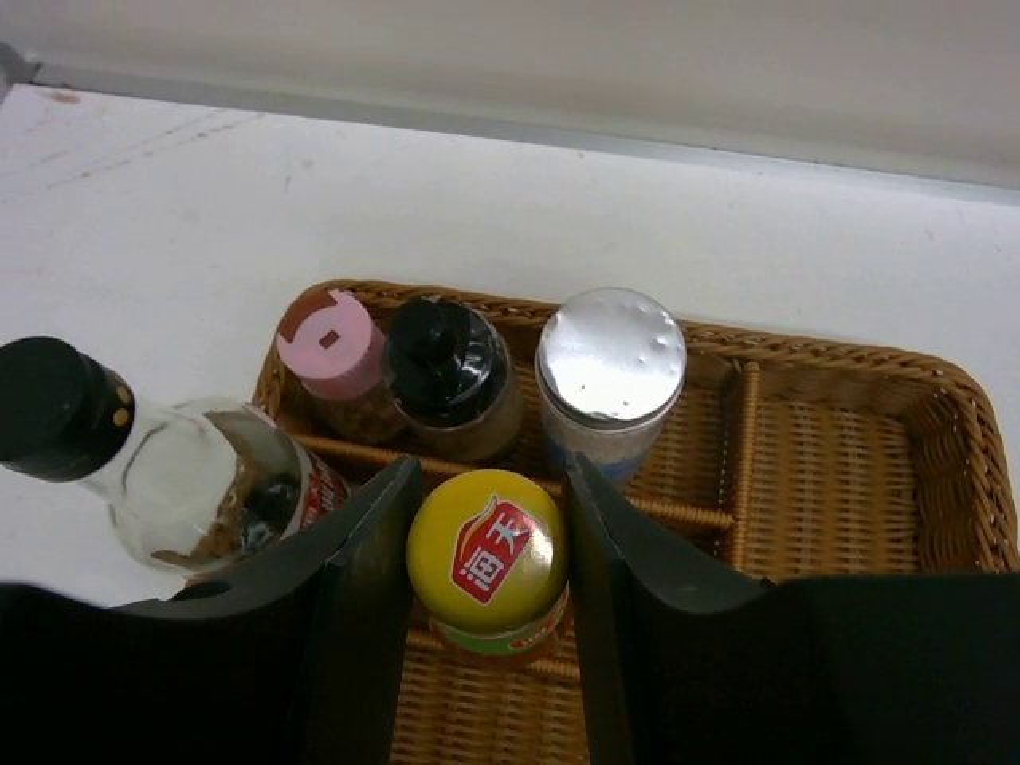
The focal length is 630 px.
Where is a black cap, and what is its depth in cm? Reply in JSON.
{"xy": [66, 407], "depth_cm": 14.2}
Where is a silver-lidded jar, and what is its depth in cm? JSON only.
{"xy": [611, 359], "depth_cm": 24.3}
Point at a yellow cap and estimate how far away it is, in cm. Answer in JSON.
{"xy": [486, 541], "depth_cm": 10.8}
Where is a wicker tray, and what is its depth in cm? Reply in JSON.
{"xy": [808, 455], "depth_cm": 37.1}
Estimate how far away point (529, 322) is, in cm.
35.9
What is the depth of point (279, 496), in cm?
22.1
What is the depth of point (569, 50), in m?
0.440
